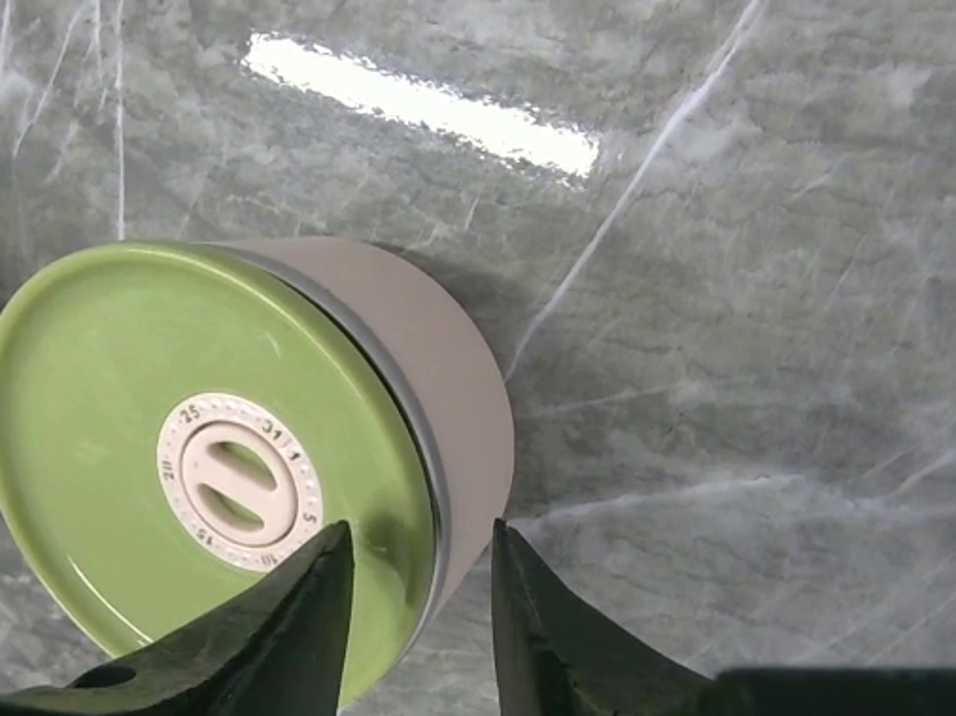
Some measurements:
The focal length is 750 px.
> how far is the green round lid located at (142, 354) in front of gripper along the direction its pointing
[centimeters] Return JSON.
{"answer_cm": 3.5}
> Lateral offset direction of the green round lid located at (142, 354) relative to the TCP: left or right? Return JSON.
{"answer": "left"}
